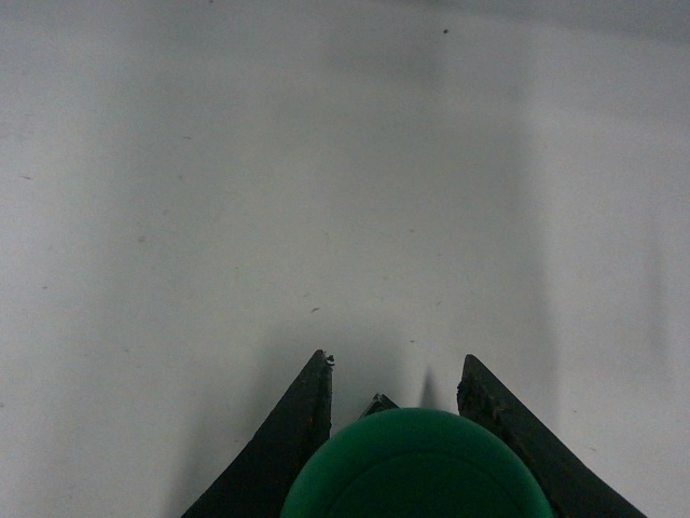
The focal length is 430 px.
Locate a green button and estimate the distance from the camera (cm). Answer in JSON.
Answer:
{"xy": [419, 468], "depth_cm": 6.6}

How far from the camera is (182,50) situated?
0.518ft

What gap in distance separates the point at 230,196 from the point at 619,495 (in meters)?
0.13

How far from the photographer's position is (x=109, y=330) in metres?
0.13

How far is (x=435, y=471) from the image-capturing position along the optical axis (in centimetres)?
6.5

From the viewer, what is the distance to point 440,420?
0.07 metres

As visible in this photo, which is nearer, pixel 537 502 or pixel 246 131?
pixel 537 502

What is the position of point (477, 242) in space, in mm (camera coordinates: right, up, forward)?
(41, 8, 142)

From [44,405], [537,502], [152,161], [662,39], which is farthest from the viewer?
[662,39]

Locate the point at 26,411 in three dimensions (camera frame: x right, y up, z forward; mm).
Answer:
(-93, -42, 124)

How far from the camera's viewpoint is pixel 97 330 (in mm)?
130

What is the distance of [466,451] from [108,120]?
0.15 metres

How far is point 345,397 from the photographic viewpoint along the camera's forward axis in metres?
0.13

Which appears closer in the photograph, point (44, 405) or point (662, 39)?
point (44, 405)

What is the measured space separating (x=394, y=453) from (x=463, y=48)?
151 millimetres

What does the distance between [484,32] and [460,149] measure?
0.05 metres

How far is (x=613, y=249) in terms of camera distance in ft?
0.47

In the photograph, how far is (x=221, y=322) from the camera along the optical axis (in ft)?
0.43
